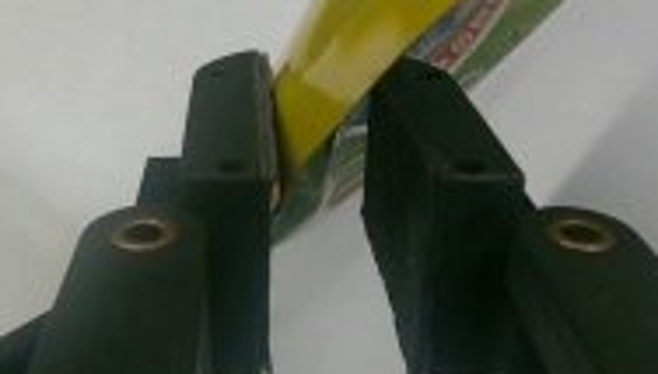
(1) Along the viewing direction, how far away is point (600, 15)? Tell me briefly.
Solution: Its depth is about 303 mm.
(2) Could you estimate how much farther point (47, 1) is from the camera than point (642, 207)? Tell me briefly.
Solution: 91 mm farther.
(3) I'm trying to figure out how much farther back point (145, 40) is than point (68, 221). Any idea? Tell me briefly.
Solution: 55 mm, approximately.
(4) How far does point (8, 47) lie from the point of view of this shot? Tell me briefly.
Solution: 321 mm from the camera.
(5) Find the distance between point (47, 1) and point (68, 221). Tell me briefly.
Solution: approx 131 mm
